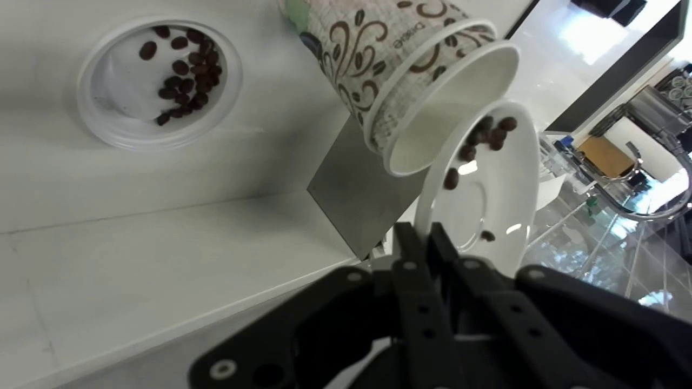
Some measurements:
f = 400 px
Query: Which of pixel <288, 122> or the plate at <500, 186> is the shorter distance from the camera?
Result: the plate at <500, 186>
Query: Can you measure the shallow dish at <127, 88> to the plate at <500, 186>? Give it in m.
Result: 0.217 meters
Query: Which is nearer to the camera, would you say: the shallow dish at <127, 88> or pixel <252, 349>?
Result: pixel <252, 349>
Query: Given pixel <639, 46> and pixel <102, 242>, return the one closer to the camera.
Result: pixel <102, 242>
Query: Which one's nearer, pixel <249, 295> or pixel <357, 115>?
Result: pixel <357, 115>
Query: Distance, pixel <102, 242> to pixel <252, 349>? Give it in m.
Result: 0.267 meters
